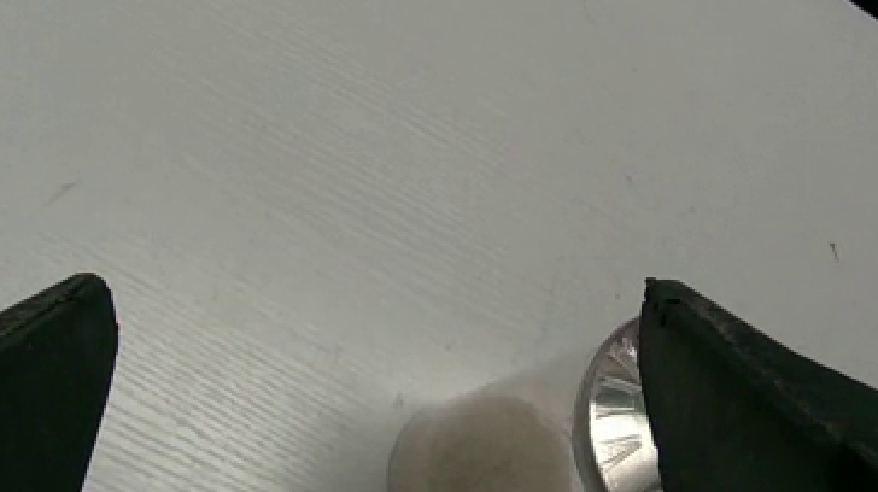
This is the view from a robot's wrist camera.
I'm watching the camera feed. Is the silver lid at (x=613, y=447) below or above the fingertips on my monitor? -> Below.
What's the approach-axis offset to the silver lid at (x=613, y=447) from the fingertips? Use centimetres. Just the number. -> 1.8
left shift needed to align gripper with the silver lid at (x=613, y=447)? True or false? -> False.
